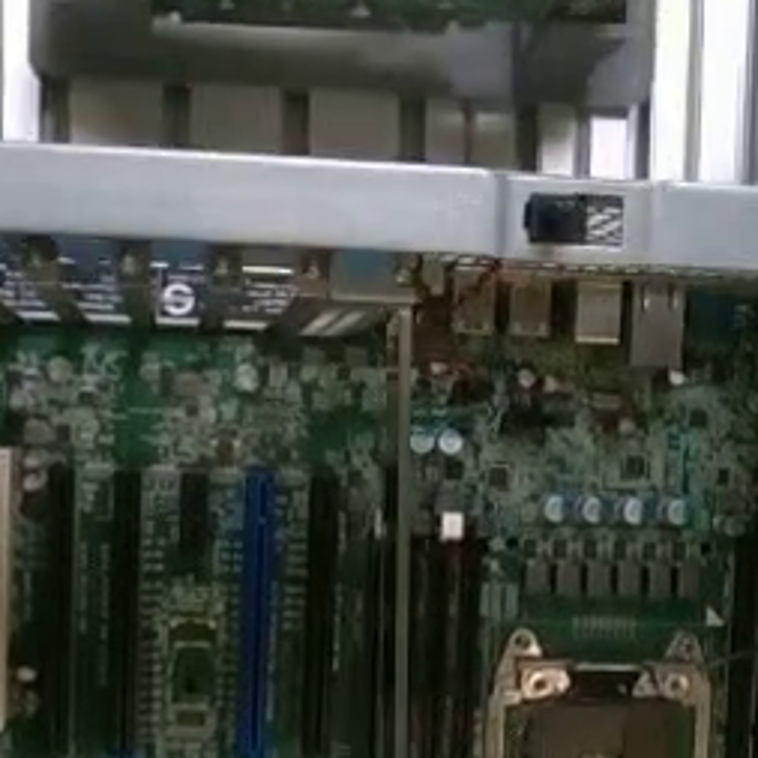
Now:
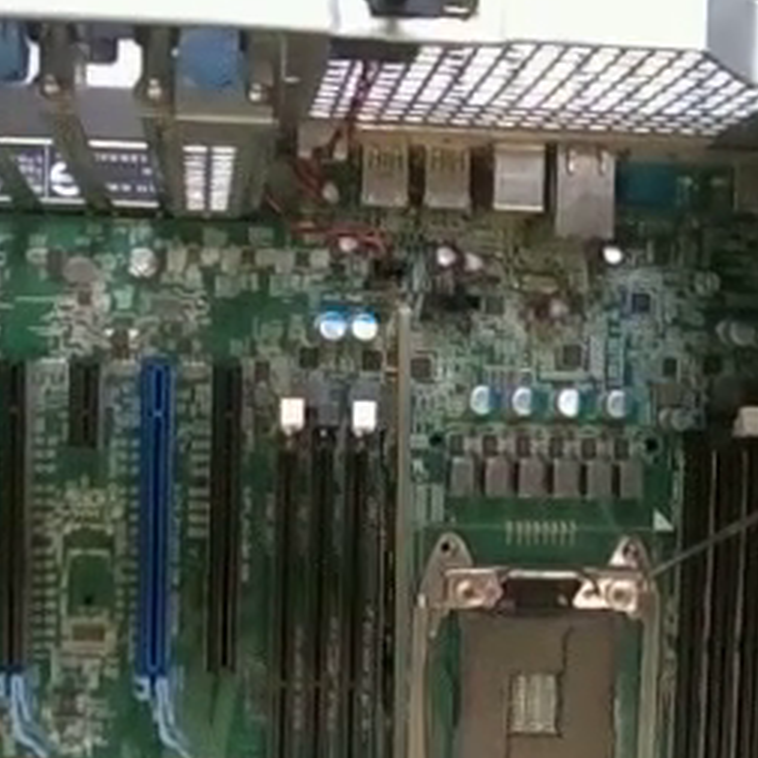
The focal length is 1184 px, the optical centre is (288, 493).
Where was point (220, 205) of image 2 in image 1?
[328, 334]
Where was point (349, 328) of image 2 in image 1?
[436, 442]
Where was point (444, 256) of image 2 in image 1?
[525, 378]
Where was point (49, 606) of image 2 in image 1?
[155, 694]
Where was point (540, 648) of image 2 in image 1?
[602, 733]
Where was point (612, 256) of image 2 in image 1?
[676, 378]
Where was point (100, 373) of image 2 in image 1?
[207, 481]
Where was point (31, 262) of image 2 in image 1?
[144, 377]
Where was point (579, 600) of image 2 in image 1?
[638, 690]
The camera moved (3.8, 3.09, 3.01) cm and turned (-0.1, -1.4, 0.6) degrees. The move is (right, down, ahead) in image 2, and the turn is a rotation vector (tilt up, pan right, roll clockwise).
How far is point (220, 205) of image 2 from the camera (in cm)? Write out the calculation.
Same point in image 1: (328, 334)
Lens distortion: small
With the camera's turn undone = (328, 334) rotated by (0.1, 1.4, -0.6) degrees = (355, 331)
Disparity in x = 355 - 220 = 135 px
Pixels from centre = 355 - 288 = 67 px
Depth = (focal length * move right - pixels from centre * move ahead) / disparity = (1184 * 3.8 - 67 * 3.01) / 135 = (4499.2 - 201.67) / 135 = 4297.53 / 135 = 31.8 cm
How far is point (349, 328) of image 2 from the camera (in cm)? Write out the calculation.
Same point in image 1: (436, 442)
Lens distortion: small
With the camera's turn undone = (436, 442) rotated by (0.1, 1.4, -0.6) degrees = (465, 438)
Disparity in x = 465 - 349 = 116 px
Pixels from centre = 465 - 288 = 177 px
Depth = (focal length * move right - pixels from centre * move ahead) / disparity = (1184 * 3.8 - 177 * 3.01) / 116 = (4499.2 - 532.77) / 116 = 3966.43 / 116 = 34.2 cm
